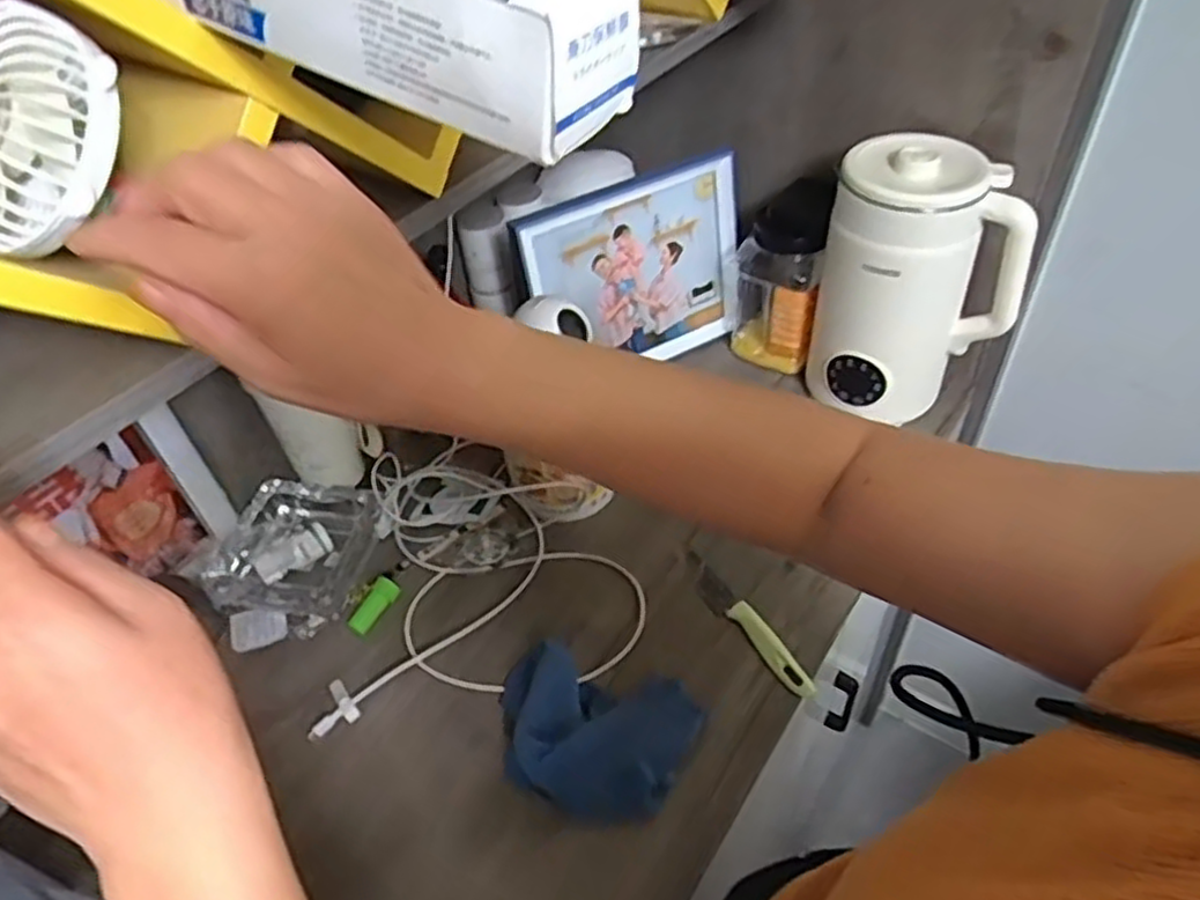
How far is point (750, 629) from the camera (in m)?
0.701
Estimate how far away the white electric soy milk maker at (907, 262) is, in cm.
81.7
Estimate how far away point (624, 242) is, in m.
0.918
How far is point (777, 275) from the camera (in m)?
0.872
